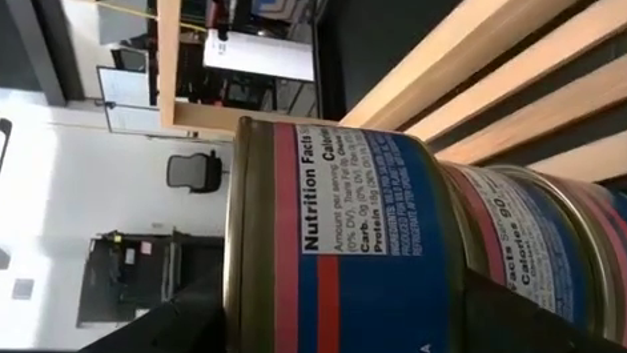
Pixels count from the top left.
Operator: The spot at column 39, row 63 and the spot at column 92, row 121: which is further from the camera?
Robot: The spot at column 92, row 121
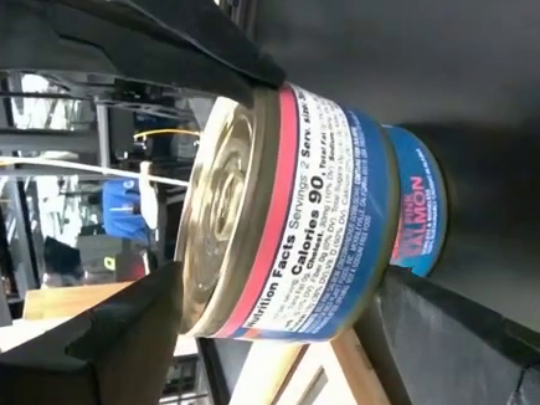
Operator: The spot at column 461, row 308 and the spot at column 111, row 206: which is further from the camera?
Robot: The spot at column 111, row 206
